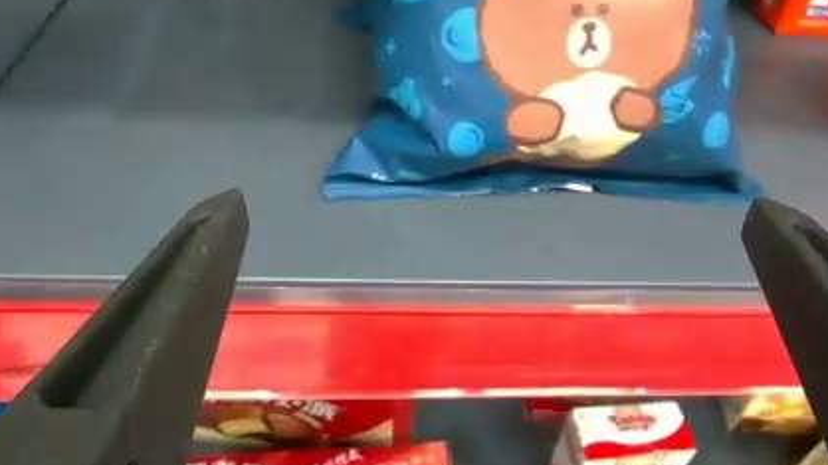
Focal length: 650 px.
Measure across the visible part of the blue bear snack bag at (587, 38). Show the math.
True span ≈ 16.3 cm
Endpoints: (375, 38), (729, 38)
Apparent span = 729 − 375 = 354 px
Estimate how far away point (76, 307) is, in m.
0.24
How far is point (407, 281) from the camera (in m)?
0.27
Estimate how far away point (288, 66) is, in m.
0.38
